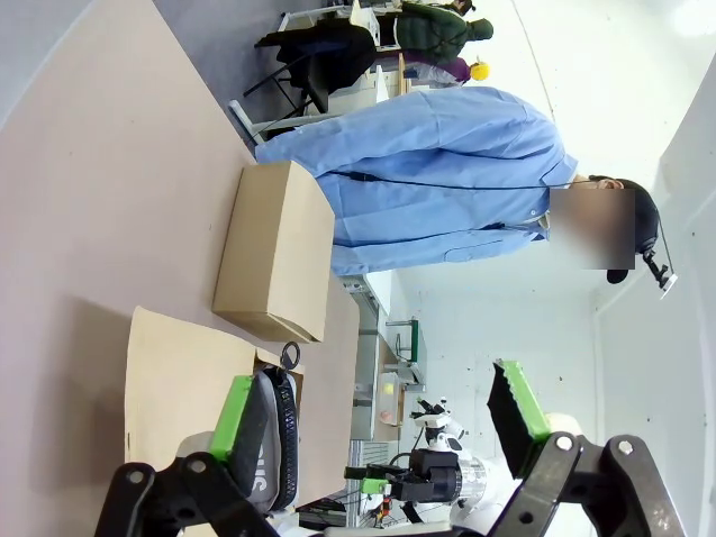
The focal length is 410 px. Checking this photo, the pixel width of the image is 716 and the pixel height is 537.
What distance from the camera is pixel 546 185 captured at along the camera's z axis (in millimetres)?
838

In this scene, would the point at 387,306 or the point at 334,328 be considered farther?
the point at 387,306

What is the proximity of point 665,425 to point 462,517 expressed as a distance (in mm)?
2332

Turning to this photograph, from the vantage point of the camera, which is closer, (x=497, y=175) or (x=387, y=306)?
(x=497, y=175)

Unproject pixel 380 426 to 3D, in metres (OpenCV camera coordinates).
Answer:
(0.122, 0.852, 2.088)

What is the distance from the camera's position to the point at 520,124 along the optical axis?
756mm

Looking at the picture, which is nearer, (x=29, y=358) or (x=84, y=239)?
(x=29, y=358)

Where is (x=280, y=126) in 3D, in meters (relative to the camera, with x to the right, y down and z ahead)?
(-0.422, -0.775, 2.106)

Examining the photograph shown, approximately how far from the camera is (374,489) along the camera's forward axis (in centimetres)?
57.2

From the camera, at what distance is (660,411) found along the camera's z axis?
81.05 inches

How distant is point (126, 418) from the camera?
274mm

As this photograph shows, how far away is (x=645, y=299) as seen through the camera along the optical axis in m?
2.546

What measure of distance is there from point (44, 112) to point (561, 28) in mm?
2906

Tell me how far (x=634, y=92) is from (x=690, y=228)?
1032mm

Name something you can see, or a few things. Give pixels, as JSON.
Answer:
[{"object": "pouch", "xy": [274, 437]}]

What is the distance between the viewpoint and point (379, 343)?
2.145 m

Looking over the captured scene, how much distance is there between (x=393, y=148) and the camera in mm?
776

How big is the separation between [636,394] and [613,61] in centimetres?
239.5
